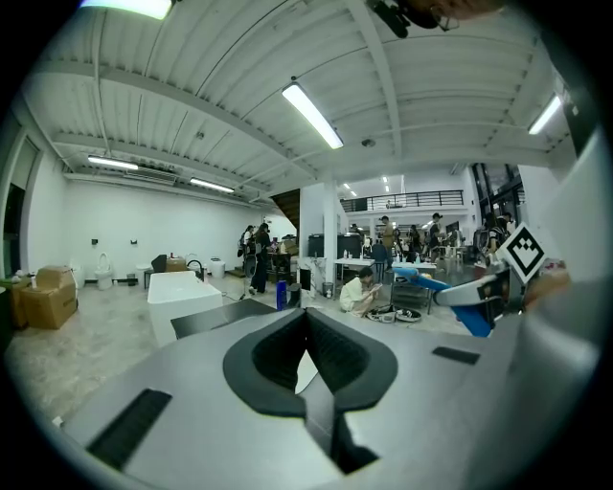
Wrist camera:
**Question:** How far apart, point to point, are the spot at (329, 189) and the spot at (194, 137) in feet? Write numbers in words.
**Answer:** ten feet

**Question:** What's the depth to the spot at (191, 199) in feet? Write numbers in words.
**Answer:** twelve feet

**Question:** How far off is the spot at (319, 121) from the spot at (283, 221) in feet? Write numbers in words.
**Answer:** fifteen feet

